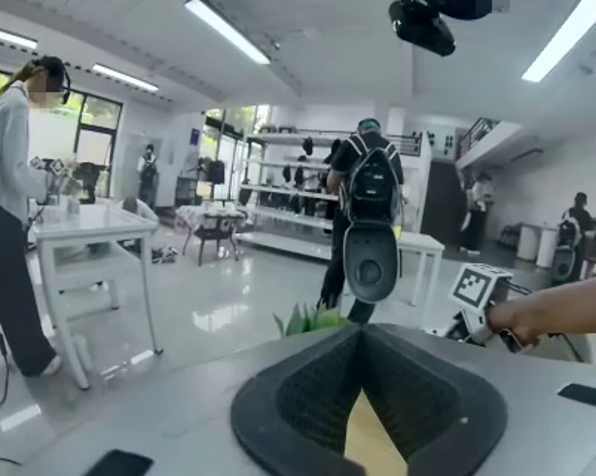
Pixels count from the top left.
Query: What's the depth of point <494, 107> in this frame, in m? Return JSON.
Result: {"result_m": 2.17}
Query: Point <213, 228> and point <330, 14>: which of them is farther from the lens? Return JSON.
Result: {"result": "point <213, 228>"}
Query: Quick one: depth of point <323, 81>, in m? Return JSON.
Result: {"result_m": 3.08}
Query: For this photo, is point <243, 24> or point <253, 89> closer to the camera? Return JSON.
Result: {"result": "point <243, 24>"}
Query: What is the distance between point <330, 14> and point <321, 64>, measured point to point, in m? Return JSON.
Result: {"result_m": 1.02}
